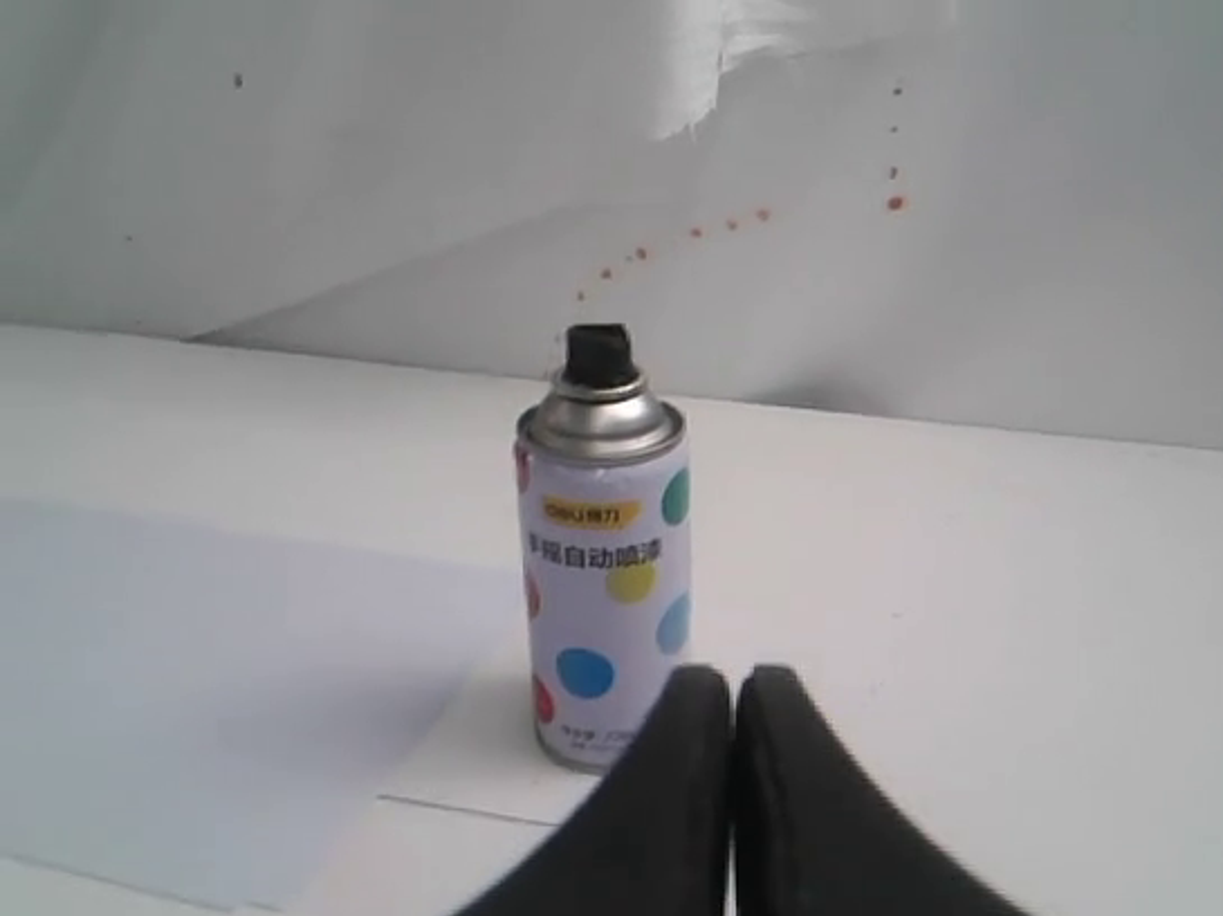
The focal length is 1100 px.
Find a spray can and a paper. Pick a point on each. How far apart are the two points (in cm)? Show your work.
Spray can: at (600, 450), depth ≈ 35.7 cm
Paper: at (212, 690), depth ≈ 45.4 cm
Gap across the image ≈ 19.3 cm
Depth gap = 45.4 − 35.7 = 9.7 cm
Total distance = √(gap across the image² + depth gap²) = √(19.3² + 9.7²) = 21.6 cm
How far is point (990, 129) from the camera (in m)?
0.616
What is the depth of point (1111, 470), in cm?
65.3
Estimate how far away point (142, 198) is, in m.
0.763
